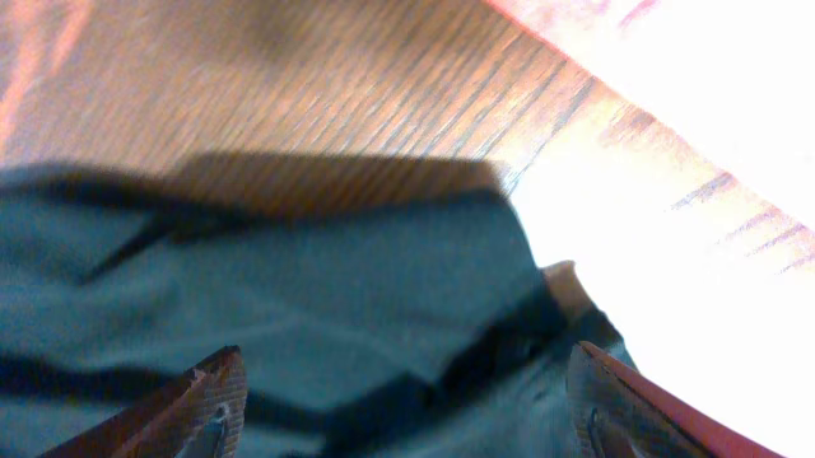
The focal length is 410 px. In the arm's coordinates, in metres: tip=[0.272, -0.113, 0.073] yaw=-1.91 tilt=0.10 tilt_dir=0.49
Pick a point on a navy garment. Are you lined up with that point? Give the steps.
Navy garment: pixel (383, 305)
Spot straight below the gripper: (418, 253)
Offset right in the image ≈ -0.015 m
Offset up in the image ≈ -0.024 m
Image right, in the arm's axes = (cos(yaw), sin(yaw)) = (cos(-1.91), sin(-1.91)) = (-0.333, -0.943)
Image up, in the arm's axes = (-sin(yaw), cos(yaw)) = (0.943, -0.333)
Move = offset right * image right + offset up * image up = -0.015 * (-0.333, -0.943) + (-0.024) * (0.943, -0.333) = (-0.018, 0.022) m
Goal = tip + move = (0.272, -0.113) + (-0.018, 0.022) = (0.254, -0.091) m
Length of the move = sqrt((-0.018)^2 + 0.022^2) = 0.028 m
Lined up (within 0.02 m)? 0.028 >= 0.02, so no
